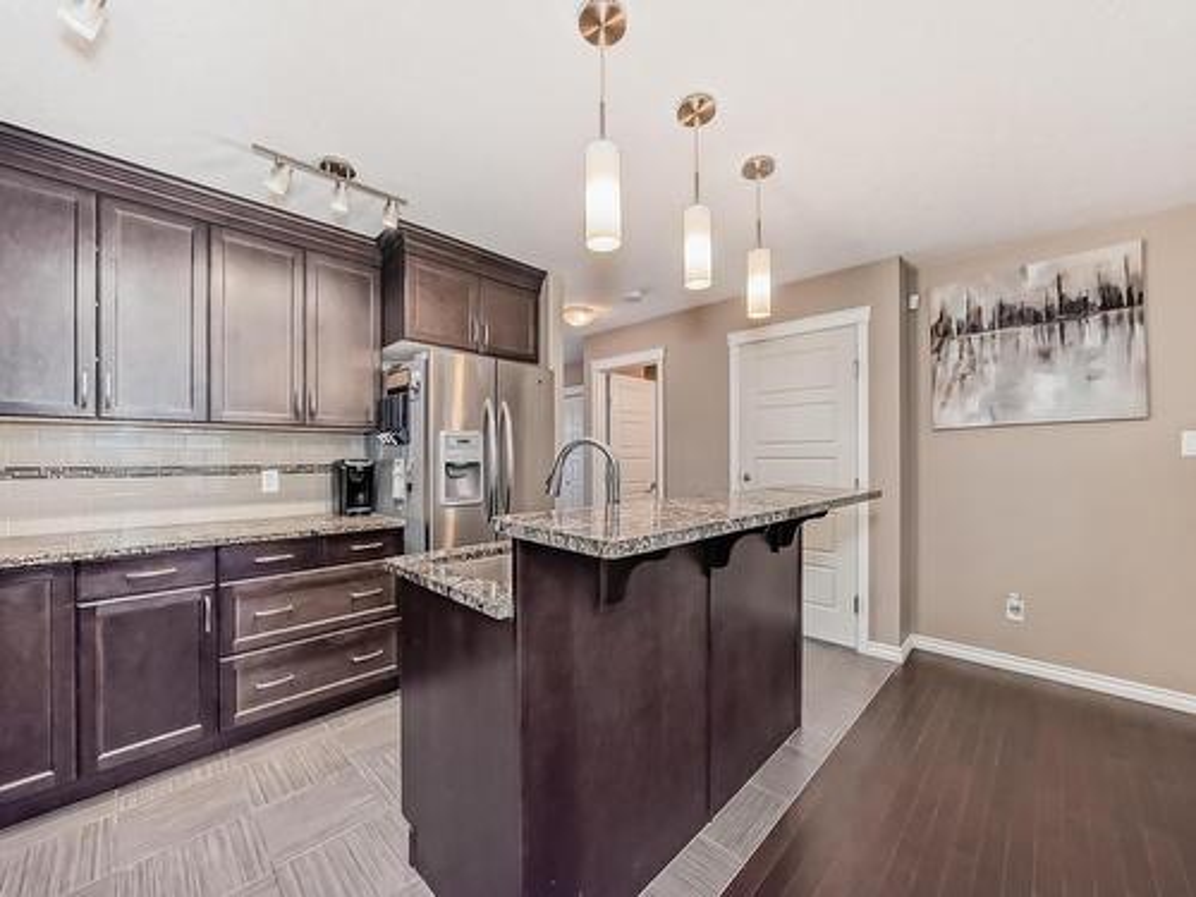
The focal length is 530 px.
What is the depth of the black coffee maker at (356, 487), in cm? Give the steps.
Edge pixels: (353, 459), (353, 515)
True size: about 32.3 cm
Apparent size = 515 - 459 = 56 px
Depth = focal length * true size / apparent size = 530 * 32.3 / 56 = 305.7 cm
